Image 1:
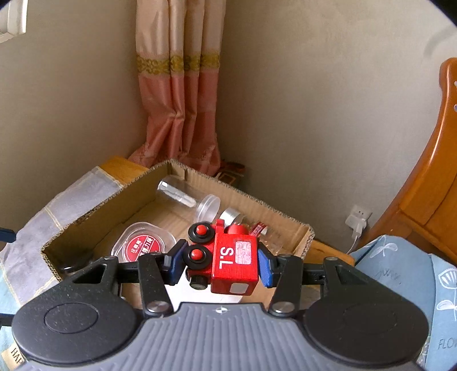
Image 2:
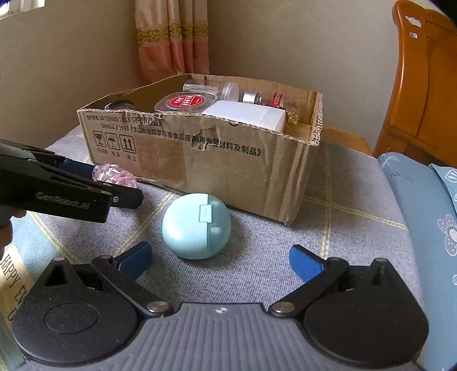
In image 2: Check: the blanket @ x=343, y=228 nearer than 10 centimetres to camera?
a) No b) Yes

a

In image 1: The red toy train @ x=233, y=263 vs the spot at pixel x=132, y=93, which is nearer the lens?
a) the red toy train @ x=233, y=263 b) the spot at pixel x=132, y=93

a

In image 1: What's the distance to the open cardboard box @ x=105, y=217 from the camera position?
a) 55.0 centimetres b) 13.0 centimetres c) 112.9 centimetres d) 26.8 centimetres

d

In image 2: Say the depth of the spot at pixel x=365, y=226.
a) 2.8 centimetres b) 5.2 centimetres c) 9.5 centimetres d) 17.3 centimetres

d

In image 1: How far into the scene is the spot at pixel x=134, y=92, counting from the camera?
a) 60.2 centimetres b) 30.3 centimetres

a

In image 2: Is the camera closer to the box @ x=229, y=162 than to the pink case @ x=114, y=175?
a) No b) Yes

b

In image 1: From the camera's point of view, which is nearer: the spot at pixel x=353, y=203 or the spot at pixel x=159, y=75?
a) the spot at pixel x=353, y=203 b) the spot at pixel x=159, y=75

b

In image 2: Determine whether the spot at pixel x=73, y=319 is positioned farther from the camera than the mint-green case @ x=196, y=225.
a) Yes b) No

b

